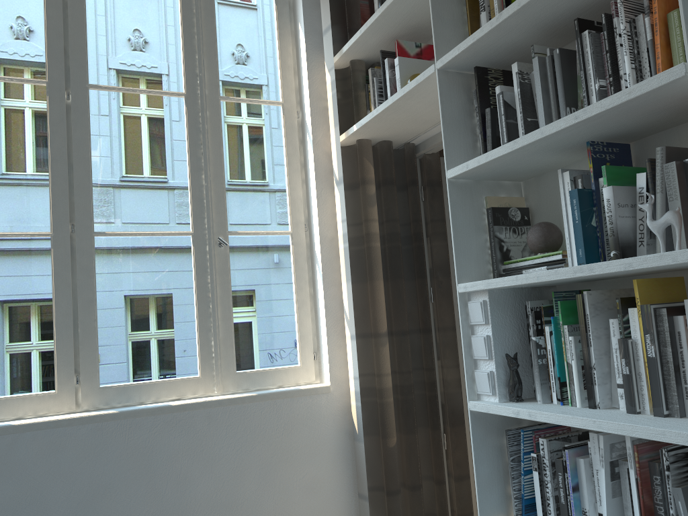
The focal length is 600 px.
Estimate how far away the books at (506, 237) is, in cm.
196.7
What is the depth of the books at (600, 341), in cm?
159.3
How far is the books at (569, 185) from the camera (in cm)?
166.3
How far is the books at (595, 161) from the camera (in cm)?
160.1
